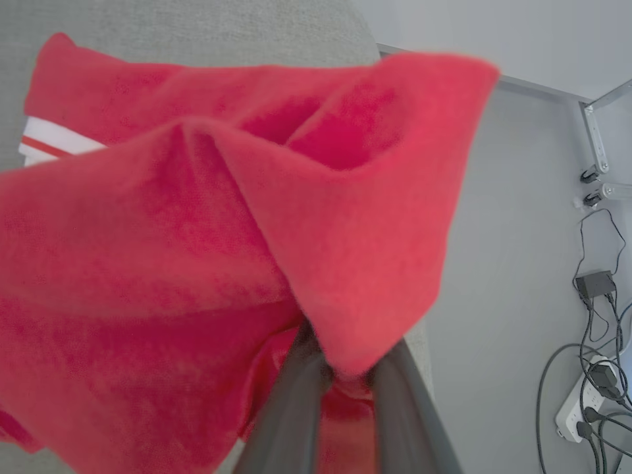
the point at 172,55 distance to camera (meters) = 0.243
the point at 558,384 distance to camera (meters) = 0.579
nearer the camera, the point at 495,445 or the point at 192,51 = point at 192,51
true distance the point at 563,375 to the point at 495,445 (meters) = 0.204
